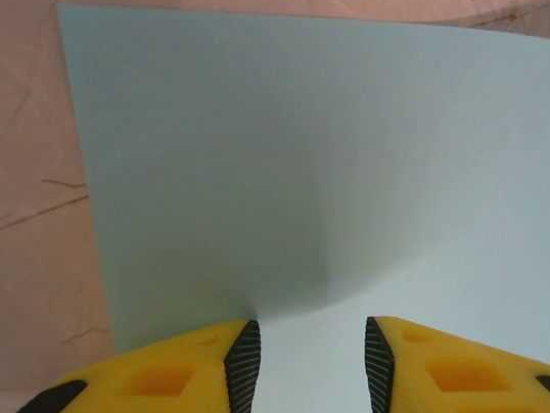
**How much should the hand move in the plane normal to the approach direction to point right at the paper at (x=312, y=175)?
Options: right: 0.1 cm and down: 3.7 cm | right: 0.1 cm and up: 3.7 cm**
right: 0.1 cm and up: 3.7 cm

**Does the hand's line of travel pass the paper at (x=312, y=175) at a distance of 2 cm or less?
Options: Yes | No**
No

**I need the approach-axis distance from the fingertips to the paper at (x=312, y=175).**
0.8 cm

